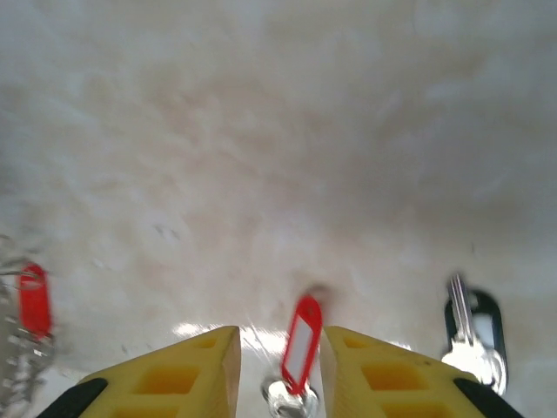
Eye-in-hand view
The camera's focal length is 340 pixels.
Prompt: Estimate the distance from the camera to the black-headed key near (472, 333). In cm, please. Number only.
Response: 15

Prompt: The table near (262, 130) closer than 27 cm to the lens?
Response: yes

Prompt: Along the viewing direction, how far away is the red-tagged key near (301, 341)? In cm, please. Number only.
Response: 17

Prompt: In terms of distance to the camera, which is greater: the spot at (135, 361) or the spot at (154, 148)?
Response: spot at (154, 148)

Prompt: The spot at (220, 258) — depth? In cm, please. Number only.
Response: 18

